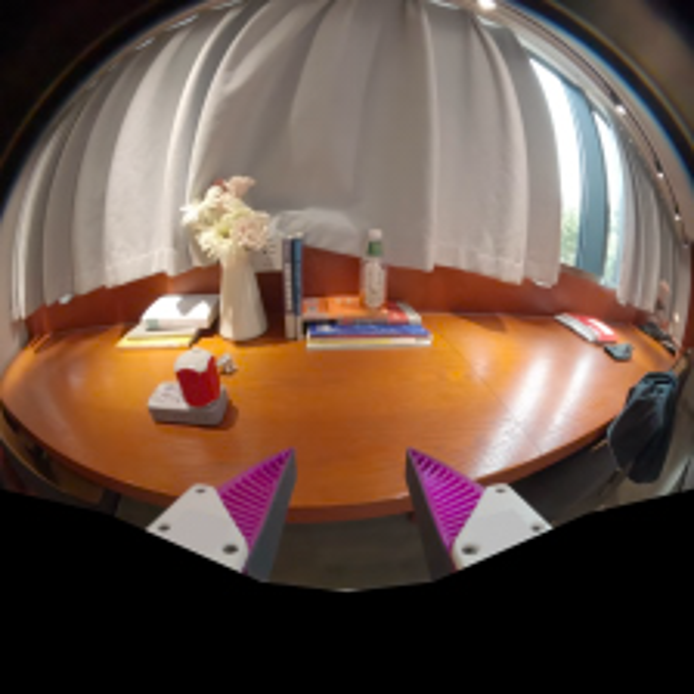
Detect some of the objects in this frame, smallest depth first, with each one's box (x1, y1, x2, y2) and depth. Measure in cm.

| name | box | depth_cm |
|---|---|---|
| red and white box | [174, 347, 220, 406] | 33.1 |
| gray box | [149, 381, 229, 424] | 35.8 |
| flower bouquet | [183, 177, 270, 341] | 48.2 |
| book | [115, 335, 195, 350] | 58.3 |
| book | [124, 322, 198, 341] | 59.7 |
| white flower vase | [220, 251, 266, 341] | 61.2 |
| plastic bottle | [359, 229, 387, 310] | 62.1 |
| book | [139, 294, 220, 332] | 62.7 |
| book | [307, 322, 431, 341] | 64.3 |
| book | [301, 294, 421, 325] | 69.3 |

